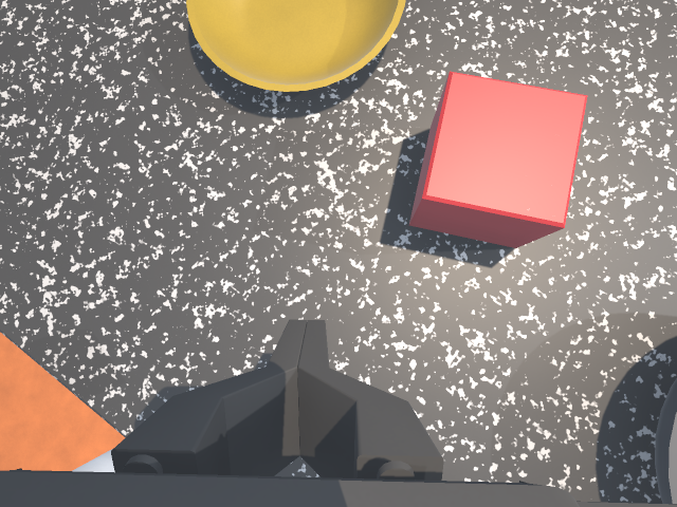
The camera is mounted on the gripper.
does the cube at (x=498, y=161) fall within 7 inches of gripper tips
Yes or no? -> Yes
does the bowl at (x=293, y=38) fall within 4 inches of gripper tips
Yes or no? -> No
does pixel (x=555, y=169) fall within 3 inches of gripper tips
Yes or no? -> No
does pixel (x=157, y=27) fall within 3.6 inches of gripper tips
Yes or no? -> No
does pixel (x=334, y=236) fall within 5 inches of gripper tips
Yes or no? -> Yes
